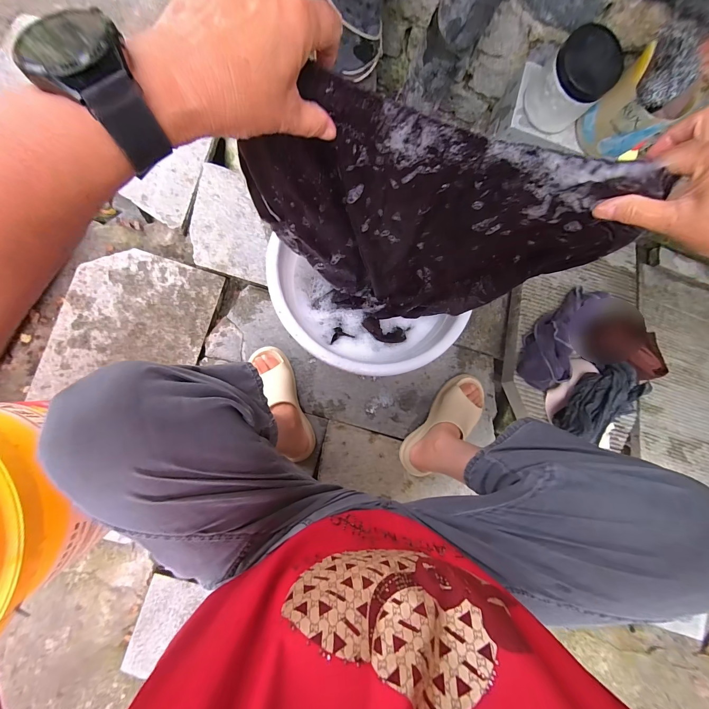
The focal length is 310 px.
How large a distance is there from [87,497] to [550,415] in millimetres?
727

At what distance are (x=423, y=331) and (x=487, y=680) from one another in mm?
517

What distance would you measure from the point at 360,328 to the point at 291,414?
0.709 feet

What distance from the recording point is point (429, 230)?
1.282 ft

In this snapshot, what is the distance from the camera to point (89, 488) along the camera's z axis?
0.745 feet

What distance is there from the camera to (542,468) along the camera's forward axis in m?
0.373

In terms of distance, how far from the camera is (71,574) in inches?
25.23

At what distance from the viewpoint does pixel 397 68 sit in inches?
22.23

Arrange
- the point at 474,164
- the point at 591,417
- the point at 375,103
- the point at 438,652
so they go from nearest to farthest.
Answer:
the point at 438,652, the point at 375,103, the point at 474,164, the point at 591,417

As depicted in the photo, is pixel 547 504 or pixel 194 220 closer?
pixel 547 504

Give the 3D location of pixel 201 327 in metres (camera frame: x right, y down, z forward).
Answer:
(-0.334, -0.058, 0.678)

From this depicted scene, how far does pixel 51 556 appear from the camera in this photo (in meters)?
0.374

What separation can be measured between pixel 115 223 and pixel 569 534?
96.7 centimetres

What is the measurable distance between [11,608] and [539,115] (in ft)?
2.982

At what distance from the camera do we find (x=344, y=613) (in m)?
0.183

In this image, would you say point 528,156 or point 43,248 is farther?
point 528,156

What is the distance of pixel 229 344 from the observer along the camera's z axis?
2.257 feet

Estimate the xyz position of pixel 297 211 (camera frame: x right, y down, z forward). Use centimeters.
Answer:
(-6.1, -15.3, 33.1)

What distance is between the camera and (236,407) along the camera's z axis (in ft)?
1.038

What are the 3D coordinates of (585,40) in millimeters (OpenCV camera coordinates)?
(296, -402, 398)

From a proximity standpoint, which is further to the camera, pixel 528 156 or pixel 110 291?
pixel 110 291

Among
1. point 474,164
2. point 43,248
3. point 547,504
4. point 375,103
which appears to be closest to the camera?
point 43,248

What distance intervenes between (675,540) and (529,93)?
0.592 metres
